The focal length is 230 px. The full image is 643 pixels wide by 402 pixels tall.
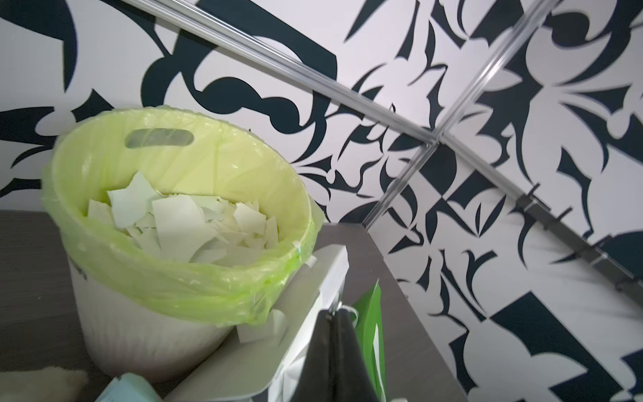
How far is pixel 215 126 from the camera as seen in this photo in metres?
0.380

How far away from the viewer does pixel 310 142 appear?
63.1cm

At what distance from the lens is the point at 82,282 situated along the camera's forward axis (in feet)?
0.727

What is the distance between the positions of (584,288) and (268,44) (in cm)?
84.4

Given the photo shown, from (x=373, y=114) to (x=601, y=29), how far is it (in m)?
0.558

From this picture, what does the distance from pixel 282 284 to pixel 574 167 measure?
73.5 centimetres

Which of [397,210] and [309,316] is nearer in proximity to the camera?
[309,316]

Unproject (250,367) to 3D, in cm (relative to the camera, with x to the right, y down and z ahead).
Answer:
(-7.2, 15.9, 25.0)

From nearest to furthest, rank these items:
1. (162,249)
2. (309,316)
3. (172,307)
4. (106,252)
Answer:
(106,252), (172,307), (309,316), (162,249)

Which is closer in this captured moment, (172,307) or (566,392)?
(172,307)

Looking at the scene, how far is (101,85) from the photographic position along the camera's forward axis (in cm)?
37.2

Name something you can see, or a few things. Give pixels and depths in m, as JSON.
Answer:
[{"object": "lined bin", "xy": [133, 326], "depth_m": 0.244}]

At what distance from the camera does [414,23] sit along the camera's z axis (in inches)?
20.06

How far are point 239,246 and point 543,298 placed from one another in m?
0.732

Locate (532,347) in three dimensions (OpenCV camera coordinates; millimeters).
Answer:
(536, 347, 588)

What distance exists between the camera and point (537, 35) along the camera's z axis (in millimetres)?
608

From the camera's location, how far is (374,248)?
92.7 centimetres

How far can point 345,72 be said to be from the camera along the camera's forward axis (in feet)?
1.731
